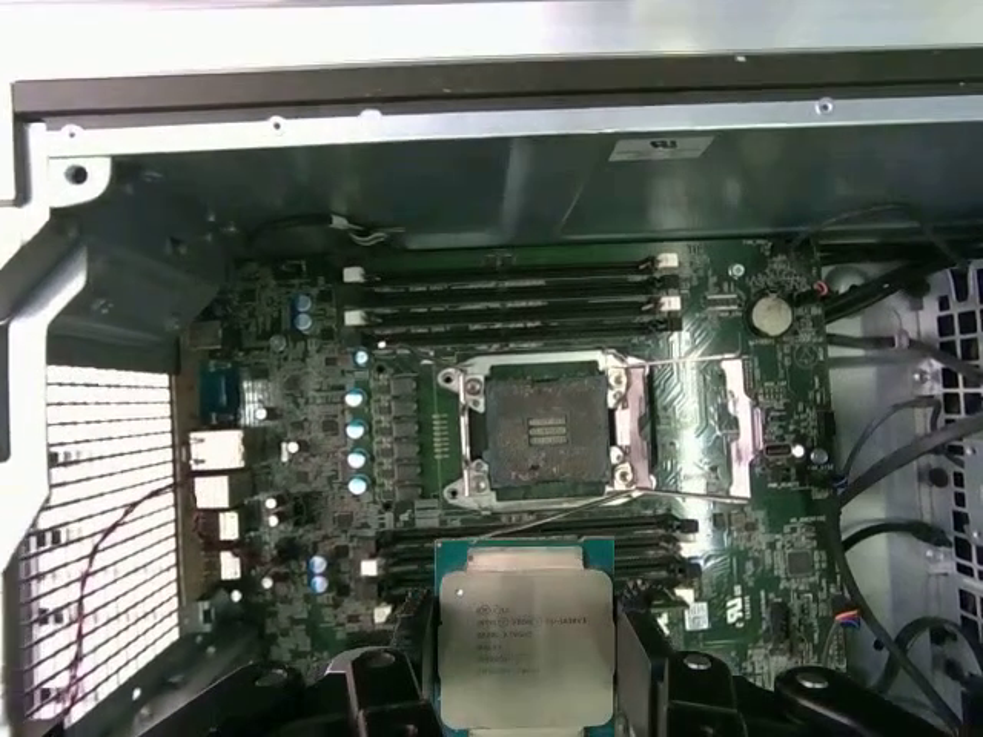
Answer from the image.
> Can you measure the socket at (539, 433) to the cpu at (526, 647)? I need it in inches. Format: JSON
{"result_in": 6}
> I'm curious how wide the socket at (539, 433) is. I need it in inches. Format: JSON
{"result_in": 3}
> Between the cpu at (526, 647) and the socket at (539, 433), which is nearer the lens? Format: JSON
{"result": "cpu"}
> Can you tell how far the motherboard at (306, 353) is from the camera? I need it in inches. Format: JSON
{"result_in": 12}
